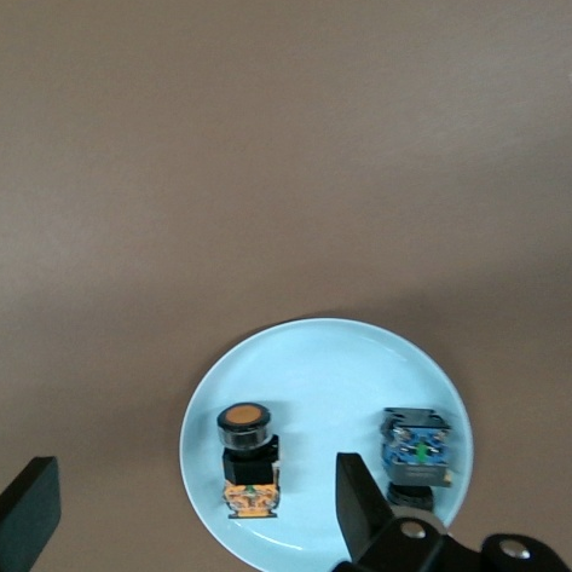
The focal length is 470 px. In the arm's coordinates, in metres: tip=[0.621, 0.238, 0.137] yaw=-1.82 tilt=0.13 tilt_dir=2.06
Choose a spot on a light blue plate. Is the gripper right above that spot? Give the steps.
Light blue plate: at (335, 379)
Going straight down, the gripper lands at: (233, 351)
Offset right in the image ≈ 0.065 m
Offset up in the image ≈ -0.023 m
Image right, in the arm's axes = (cos(yaw), sin(yaw)) = (cos(-1.82), sin(-1.82)) = (-0.247, -0.969)
Image up, in the arm's axes = (-sin(yaw), cos(yaw)) = (0.969, -0.247)
Move = offset right · image right + offset up · image up = 0.065 · (-0.247, -0.969) + (-0.023) · (0.969, -0.247) = (-0.038, -0.057) m
New position = tip + move = (0.621, 0.238) + (-0.038, -0.057) = (0.583, 0.181) m
Distance to move = √((-0.038)² + (-0.057)²) = 0.069 m
Lined up (within 0.02 m)? 0.069 ≥ 0.02, so no
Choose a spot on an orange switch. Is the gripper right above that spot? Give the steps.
Orange switch: at (247, 464)
Going straight down, the gripper lands at: (233, 351)
Offset right in the image ≈ 0.009 m
Offset up in the image ≈ -0.067 m
Image right, in the arm's axes = (cos(yaw), sin(yaw)) = (cos(-1.82), sin(-1.82)) = (-0.247, -0.969)
Image up, in the arm's axes = (-sin(yaw), cos(yaw)) = (0.969, -0.247)
Move = offset right · image right + offset up · image up = 0.009 · (-0.247, -0.969) + (-0.067) · (0.969, -0.247) = (-0.067, 0.008) m
New position = tip + move = (0.621, 0.238) + (-0.067, 0.008) = (0.554, 0.246) m
Distance to move = √((-0.067)² + 0.008²) = 0.067 m
Lined up (within 0.02 m)? 0.067 ≥ 0.02, so no
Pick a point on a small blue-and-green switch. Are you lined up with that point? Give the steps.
Small blue-and-green switch: at (419, 449)
Going straight down, the gripper lands at: (233, 351)
Offset right in the image ≈ 0.113 m
Offset up in the image ≈ -0.057 m
Image right, in the arm's axes = (cos(yaw), sin(yaw)) = (cos(-1.82), sin(-1.82)) = (-0.247, -0.969)
Image up, in the arm's axes = (-sin(yaw), cos(yaw)) = (0.969, -0.247)
Move = offset right · image right + offset up · image up = 0.113 · (-0.247, -0.969) + (-0.057) · (0.969, -0.247) = (-0.083, -0.095) m
New position = tip + move = (0.621, 0.238) + (-0.083, -0.095) = (0.538, 0.143) m
Distance to move = √((-0.083)² + (-0.095)²) = 0.126 m
Lined up (within 0.02 m)? 0.126 ≥ 0.02, so no
